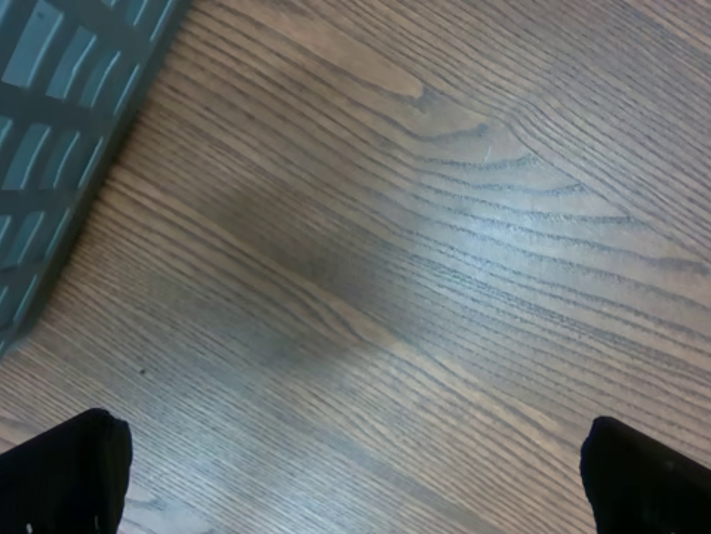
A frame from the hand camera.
- What's the camera depth reading for point (14, 21)? Answer in inches.
= 5.2
- Can you tell if point (645, 426) is more than 20 inches away from the camera? Yes or no?
= no
- Looking at this photo, what's the depth of point (519, 327)? Answer in inches.
= 10.7
- Estimate depth: point (353, 450). Answer in inches.
= 11.1
